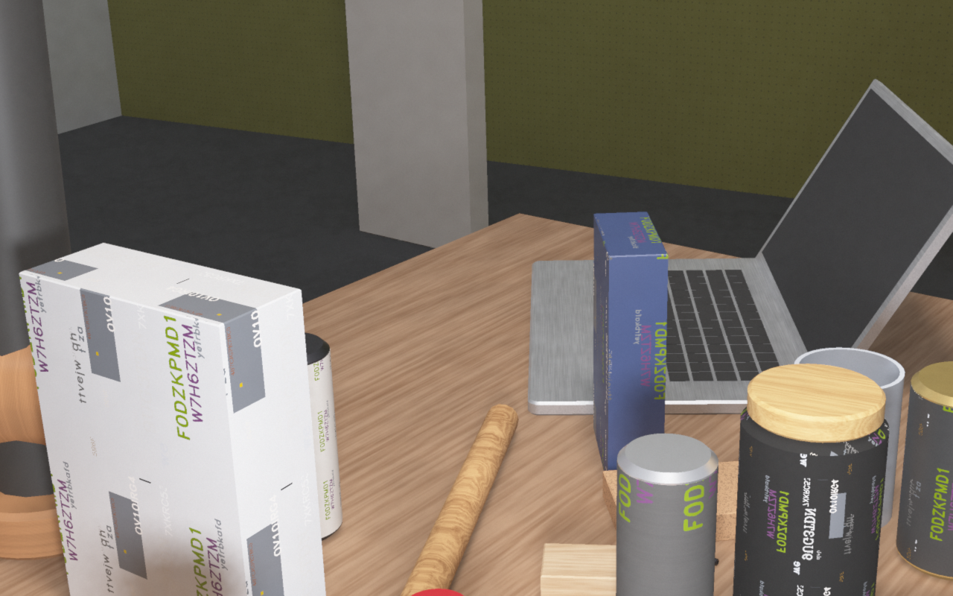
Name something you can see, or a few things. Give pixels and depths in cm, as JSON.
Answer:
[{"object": "laptop", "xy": [781, 293], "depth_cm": 123.9}, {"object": "jar", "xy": [810, 483], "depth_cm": 71.1}]

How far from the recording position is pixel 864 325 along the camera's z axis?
1033mm

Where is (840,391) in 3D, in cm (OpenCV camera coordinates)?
(19.8, 5.1, 73.0)

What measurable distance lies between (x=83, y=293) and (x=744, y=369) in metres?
0.575

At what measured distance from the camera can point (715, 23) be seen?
3.775 m

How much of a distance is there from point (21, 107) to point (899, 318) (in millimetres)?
791

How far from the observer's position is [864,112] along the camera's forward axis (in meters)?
1.269

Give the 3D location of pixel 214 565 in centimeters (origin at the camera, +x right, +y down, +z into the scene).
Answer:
(-14.3, 14.6, 73.4)

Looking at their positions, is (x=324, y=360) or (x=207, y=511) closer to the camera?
(x=207, y=511)

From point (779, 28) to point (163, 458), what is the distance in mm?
3227

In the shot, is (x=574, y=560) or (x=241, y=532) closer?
(x=241, y=532)

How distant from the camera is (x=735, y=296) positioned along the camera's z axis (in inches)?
49.59

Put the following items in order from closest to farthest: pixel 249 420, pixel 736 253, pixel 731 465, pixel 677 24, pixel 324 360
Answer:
pixel 249 420, pixel 324 360, pixel 731 465, pixel 736 253, pixel 677 24

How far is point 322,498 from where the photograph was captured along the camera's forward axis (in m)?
0.879

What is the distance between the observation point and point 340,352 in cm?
119.4

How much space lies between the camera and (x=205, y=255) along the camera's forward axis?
3500 millimetres

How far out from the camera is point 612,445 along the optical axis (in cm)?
93.5

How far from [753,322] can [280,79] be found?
364.7 cm
